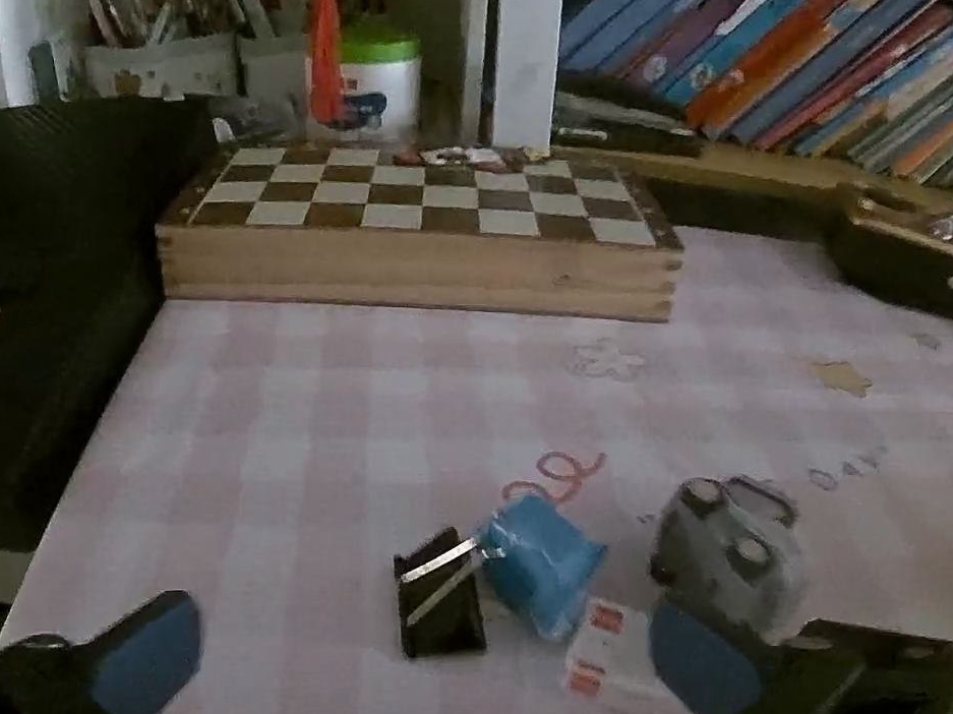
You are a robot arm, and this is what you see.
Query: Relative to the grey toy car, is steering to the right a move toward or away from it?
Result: Toward
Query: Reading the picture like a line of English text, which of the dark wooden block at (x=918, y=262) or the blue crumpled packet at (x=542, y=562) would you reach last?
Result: The dark wooden block
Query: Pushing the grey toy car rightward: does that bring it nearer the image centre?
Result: No
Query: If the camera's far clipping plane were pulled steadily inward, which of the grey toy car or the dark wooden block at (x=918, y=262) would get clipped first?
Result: The dark wooden block
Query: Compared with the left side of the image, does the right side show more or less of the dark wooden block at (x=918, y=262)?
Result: More
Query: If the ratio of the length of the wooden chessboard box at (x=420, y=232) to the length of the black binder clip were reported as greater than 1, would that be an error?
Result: No
